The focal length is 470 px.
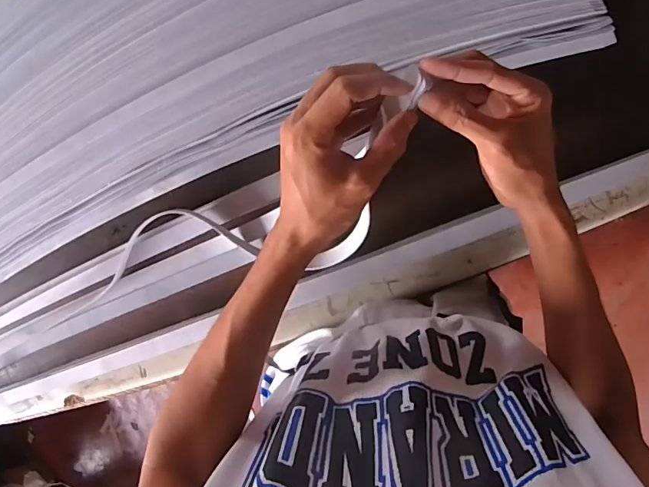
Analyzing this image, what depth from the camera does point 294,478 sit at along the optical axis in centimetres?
26.3

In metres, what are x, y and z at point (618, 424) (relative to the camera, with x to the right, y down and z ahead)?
(0.244, 0.154, 0.320)

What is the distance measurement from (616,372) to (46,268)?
0.752m

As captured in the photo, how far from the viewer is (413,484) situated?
0.240 meters

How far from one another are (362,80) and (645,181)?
1.401ft

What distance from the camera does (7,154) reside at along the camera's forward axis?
617 millimetres

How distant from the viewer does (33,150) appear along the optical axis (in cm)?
60.5

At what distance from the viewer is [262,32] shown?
1.728 ft

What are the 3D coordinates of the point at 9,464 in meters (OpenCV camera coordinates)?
(-1.325, 0.914, 1.487)

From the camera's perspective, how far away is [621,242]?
120.6 cm

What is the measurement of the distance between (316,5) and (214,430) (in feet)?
1.538

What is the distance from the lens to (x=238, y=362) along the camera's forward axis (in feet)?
1.151

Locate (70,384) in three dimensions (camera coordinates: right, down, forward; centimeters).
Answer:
(-40.1, 22.0, 64.2)

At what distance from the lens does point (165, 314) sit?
0.612 meters

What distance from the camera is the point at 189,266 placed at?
595mm

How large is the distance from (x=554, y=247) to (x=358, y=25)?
344 mm

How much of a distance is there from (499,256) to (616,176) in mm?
181
